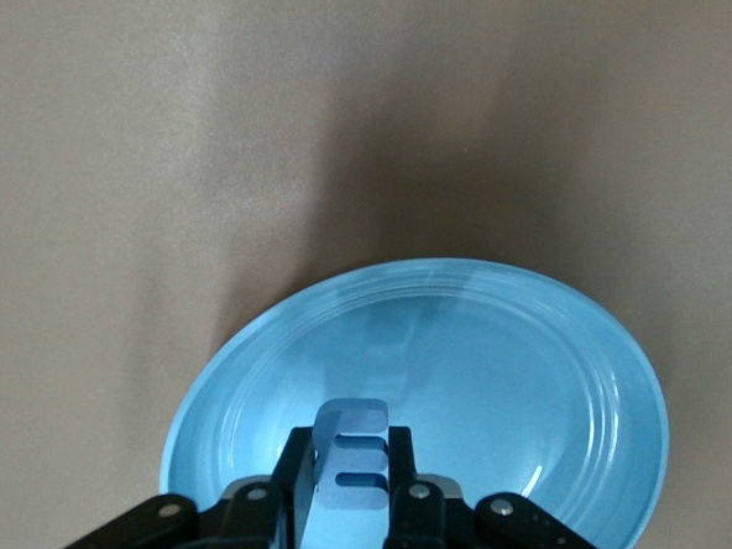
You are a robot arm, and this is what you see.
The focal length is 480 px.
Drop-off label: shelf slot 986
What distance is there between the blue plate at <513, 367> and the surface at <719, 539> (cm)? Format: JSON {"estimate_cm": 16.2}
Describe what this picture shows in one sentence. A shiny light blue plate sits on a plain beige surface, with a black gripper holding a slotted pale blue piece reaching in from the bottom edge.
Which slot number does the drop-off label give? Slot 986
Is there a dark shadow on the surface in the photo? Yes, there is a dark shadow on the surface.
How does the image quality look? The image is a little grainy and dim, but the main shapes are easy to make out.
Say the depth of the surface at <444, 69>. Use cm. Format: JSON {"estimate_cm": 15.9}
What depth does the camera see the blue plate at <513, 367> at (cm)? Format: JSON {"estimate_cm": 19.0}
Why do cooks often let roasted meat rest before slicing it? Resting helps the meat keep more of its juices when it is cut.
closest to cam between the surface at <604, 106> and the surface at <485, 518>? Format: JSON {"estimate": "surface at <485, 518>"}
